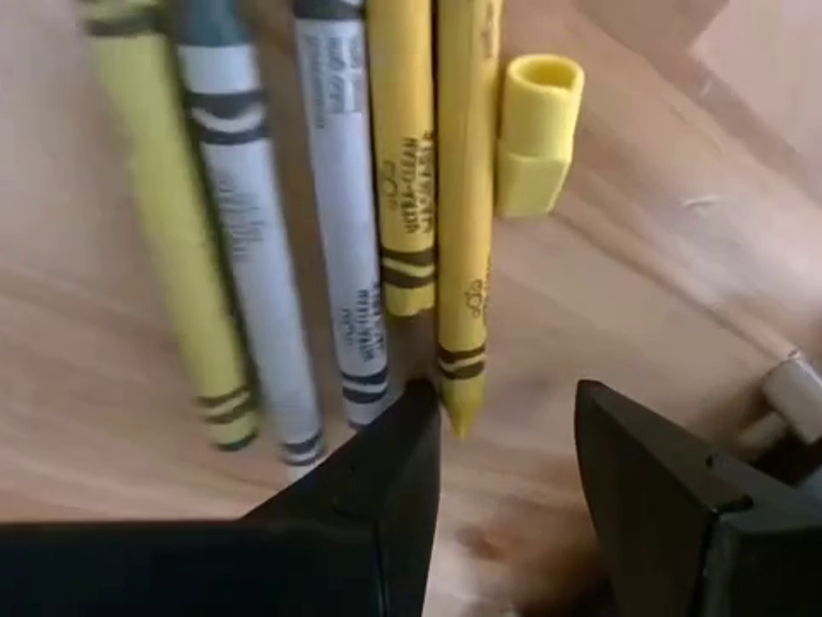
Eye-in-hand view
If the gripper drifted off the slanted yellow crayon at [411, 143] and ended up over the yellow stub at [545, 77], which way did it drift, left or right?
Options: left | right
-> right
Sweeping your gaze from the left side of the picture, which of the yellow stub at [545, 77] or the slanted yellow crayon at [411, 143] would you notice earlier?
Options: the yellow stub | the slanted yellow crayon
-> the slanted yellow crayon
